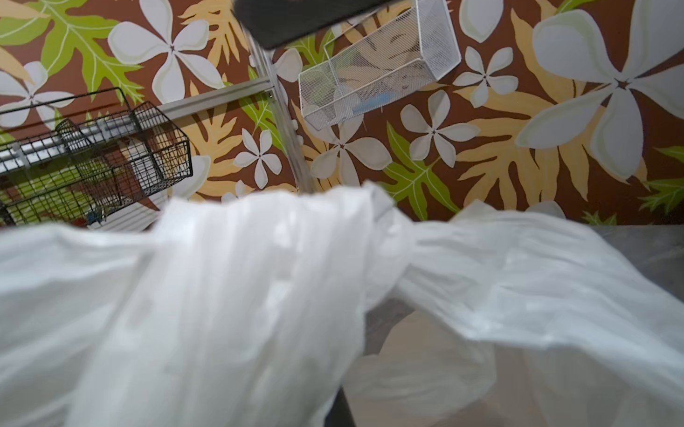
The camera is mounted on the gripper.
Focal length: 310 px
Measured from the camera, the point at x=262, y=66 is 78.1cm away.
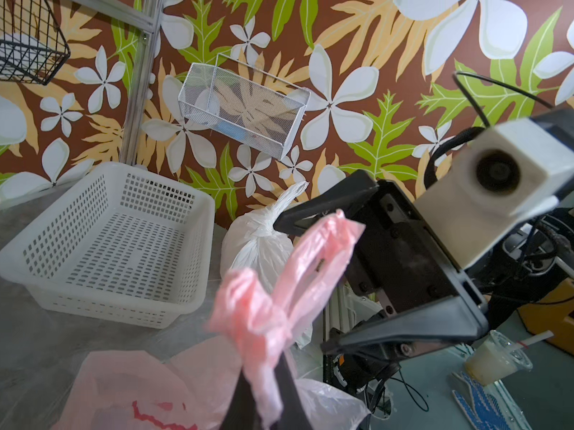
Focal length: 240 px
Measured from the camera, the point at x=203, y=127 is 67.9cm away.
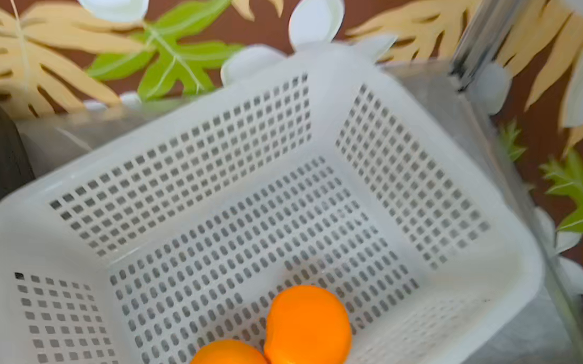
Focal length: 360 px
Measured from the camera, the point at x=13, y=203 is 26.4cm away.
